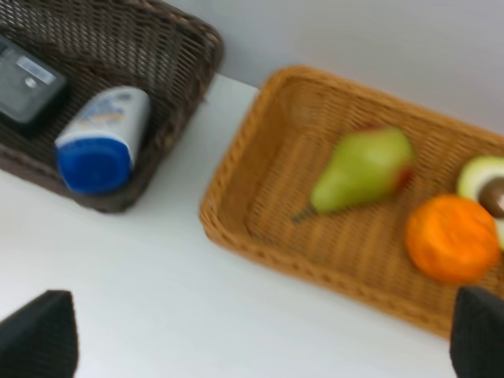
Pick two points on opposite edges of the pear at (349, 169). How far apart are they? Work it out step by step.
Real size ≈ 5.7 cm
Edges: (342, 139), (358, 204)
Size in pixels = √((358 − 342)² + (204 − 139)²) = 67 px
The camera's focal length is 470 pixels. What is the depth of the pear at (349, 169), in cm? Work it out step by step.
Distance from the camera = focal length × real size ÷ size in pixels = 470 × 5.7 ÷ 67 = 40.0 cm
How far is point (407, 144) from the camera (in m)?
0.40
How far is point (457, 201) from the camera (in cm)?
39.2
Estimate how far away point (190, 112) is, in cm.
37.1
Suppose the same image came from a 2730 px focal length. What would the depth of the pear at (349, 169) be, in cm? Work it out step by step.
Distance from the camera = focal length × real size ÷ size in pixels = 2730 × 5.7 ÷ 67 = 232.3 cm
